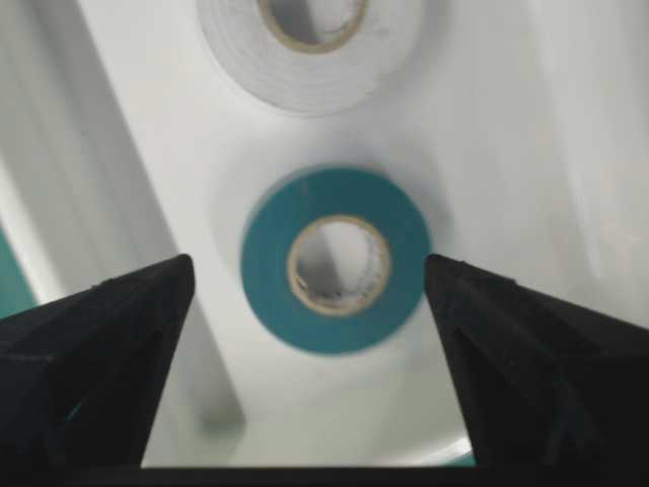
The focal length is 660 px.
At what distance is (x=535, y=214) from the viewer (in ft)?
0.855

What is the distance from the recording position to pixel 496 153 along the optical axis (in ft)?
0.830

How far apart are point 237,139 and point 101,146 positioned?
0.154 ft

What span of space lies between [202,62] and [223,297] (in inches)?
3.38

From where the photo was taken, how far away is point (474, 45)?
0.243m

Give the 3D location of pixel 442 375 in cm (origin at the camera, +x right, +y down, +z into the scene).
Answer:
(4.8, 4.9, 26.1)

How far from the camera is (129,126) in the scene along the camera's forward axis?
0.231 m

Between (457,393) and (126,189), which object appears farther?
(126,189)

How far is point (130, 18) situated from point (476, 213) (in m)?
0.145

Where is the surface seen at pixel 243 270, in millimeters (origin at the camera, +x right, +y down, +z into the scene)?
(-27, 6, 232)

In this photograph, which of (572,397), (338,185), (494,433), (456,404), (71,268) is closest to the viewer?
(572,397)

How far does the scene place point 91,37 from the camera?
0.732 ft

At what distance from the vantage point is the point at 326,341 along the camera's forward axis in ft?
0.789

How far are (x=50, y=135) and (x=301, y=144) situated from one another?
85mm

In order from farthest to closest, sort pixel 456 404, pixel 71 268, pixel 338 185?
pixel 456 404
pixel 338 185
pixel 71 268

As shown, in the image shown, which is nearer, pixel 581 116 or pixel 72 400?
pixel 72 400

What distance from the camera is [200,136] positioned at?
0.236 m

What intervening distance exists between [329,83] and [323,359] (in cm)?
10.6

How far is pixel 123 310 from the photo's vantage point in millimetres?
110

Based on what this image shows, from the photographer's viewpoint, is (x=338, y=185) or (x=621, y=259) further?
(x=621, y=259)

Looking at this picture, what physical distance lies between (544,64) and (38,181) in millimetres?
183

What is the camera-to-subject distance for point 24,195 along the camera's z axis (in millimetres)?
196

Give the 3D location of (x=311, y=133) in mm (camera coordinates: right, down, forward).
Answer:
(-4, -44, 241)
